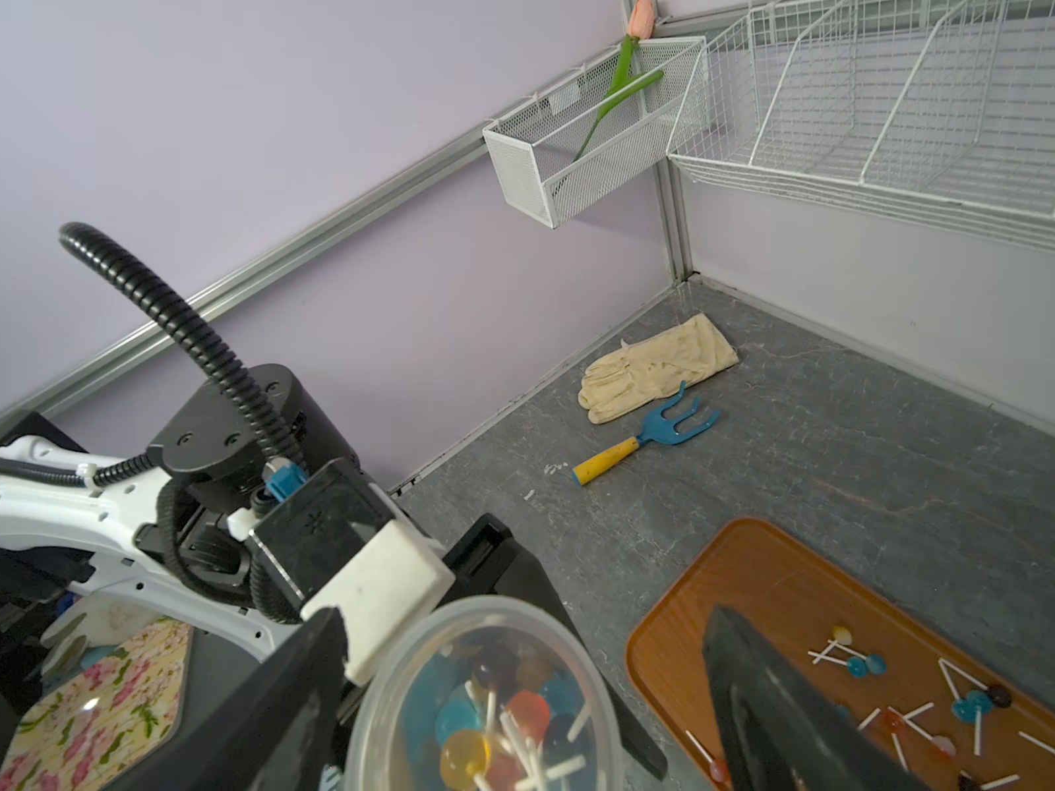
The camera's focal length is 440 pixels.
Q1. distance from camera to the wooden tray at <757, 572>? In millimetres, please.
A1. 474 mm

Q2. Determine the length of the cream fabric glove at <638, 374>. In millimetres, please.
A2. 245 mm

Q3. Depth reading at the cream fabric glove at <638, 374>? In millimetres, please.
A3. 722 mm

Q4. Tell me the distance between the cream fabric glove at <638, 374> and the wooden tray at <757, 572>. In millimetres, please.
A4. 326 mm

